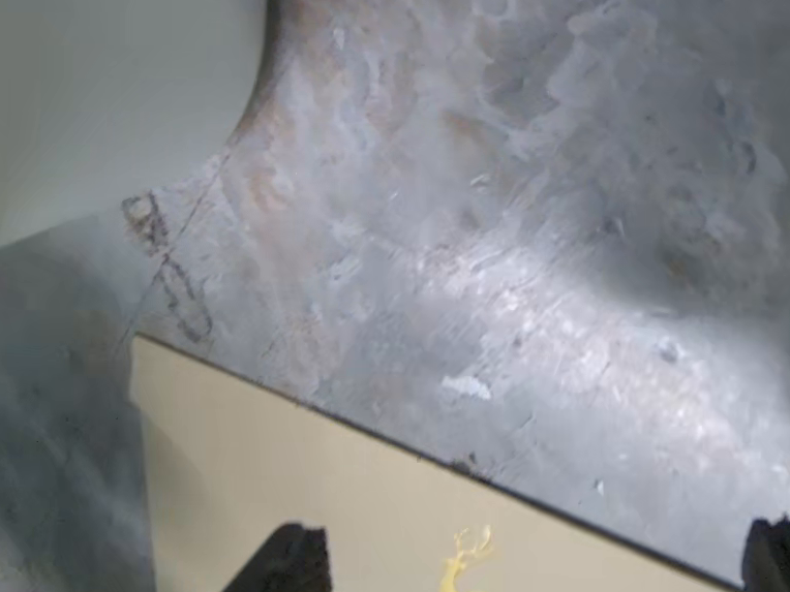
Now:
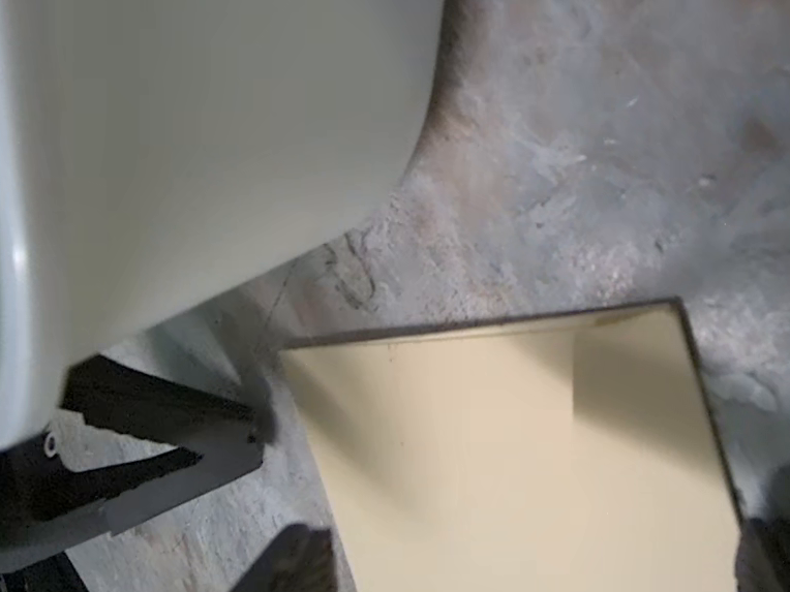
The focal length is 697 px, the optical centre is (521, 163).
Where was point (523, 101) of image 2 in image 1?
[322, 188]
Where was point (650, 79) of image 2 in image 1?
[404, 181]
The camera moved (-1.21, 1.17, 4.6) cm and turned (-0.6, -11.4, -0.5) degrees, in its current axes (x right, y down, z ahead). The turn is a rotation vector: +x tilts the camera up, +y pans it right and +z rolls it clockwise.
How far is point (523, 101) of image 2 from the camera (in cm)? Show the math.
In image 1: (322, 188)
Lens distortion: small
Without the rotation = (322, 188) rotated by (0.6, 11.4, 0.5) degrees = (466, 179)
Disparity in y = 179 - 101 = 78 px
Pixels from centre = 179 - 163 = 16 px
Depth = (focal length · move down - pixels from centre · move ahead) / disparity = (697 · 1.17 - 16 · 4.6) / 78 = (815.49 - 73.6) / 78 = 741.89 / 78 = 9.5 cm
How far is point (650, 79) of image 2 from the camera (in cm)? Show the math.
In image 1: (404, 181)
Lens distortion: small
Without the rotation = (404, 181) rotated by (0.6, 11.4, 0.5) degrees = (544, 173)
Disparity in x = 544 - 650 = -106 px
Pixels from centre = 544 - 521 = 23 px
Depth = (focal length · move right - pixels from centre · move ahead) / disparity = (697 · (-1.21) - 23 · 4.6) / (-106) = (-843.37 - 105.8) / (-106) = -949.17 / (-106) = 9.0 cm
